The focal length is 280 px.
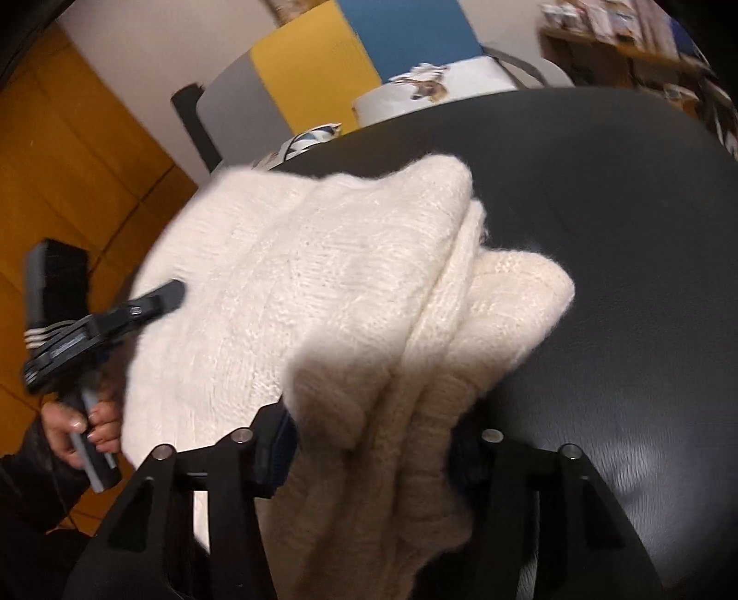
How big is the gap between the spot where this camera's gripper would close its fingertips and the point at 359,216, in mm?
90

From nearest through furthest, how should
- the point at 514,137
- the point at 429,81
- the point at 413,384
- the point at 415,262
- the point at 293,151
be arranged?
1. the point at 413,384
2. the point at 415,262
3. the point at 514,137
4. the point at 429,81
5. the point at 293,151

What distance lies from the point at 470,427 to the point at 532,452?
22 mm

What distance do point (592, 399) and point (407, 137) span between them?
0.338 metres

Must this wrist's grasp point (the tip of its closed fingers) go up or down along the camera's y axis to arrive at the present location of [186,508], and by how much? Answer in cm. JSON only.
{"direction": "down", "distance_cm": 1.8}

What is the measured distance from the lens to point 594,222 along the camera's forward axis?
135 mm

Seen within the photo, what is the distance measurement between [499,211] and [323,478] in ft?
0.635

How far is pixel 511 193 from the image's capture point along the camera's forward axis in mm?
182

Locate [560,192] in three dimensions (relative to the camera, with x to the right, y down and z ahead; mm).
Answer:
(147, -86, 161)

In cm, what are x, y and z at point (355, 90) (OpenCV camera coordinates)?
(-2.7, -75.8, 77.6)

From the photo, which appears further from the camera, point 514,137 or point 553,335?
point 514,137

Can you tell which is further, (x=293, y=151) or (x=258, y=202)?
(x=293, y=151)

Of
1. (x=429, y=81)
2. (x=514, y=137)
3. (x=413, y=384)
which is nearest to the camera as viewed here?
(x=413, y=384)

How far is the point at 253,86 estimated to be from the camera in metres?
0.788

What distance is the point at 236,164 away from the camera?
107.2 centimetres

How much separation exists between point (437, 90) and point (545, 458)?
829mm

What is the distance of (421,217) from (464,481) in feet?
0.357

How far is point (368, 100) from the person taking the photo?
0.711 metres

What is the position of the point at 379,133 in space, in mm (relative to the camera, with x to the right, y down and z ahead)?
(24, -253, 354)

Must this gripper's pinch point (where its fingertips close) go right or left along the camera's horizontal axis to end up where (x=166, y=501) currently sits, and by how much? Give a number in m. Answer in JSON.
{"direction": "left", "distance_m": 0.049}

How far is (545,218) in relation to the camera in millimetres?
156

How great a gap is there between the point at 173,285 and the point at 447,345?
0.678 ft

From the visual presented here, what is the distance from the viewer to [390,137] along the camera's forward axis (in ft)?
1.080

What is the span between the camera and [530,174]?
0.600 feet

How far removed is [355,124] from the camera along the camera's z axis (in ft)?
2.885

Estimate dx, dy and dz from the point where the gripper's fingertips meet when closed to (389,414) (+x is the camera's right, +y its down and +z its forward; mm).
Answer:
(7, -3, -43)
